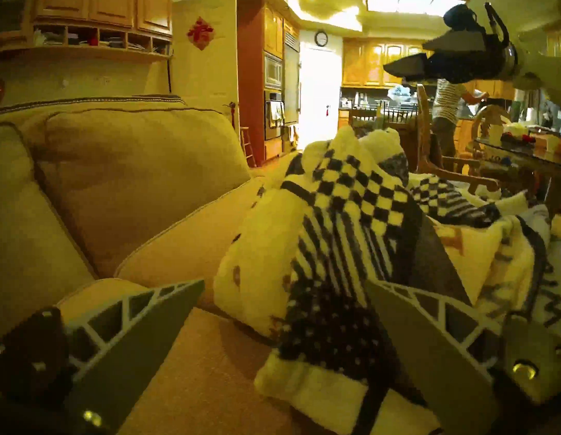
**which one closer to camera, the spot at pixel (185, 67) or the spot at pixel (407, 111)? Return JSON.**
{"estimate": "spot at pixel (185, 67)"}

**how far away is the spot at pixel (432, 380) from the spot at pixel (266, 291)
Answer in centimetres. Return JSON.**
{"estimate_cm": 13.3}

**What's the as-the-crow-flies distance from the spot at pixel (437, 372) to the spot at pixel (407, 111) (centimetres)? Return JSON.**
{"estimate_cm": 415.9}

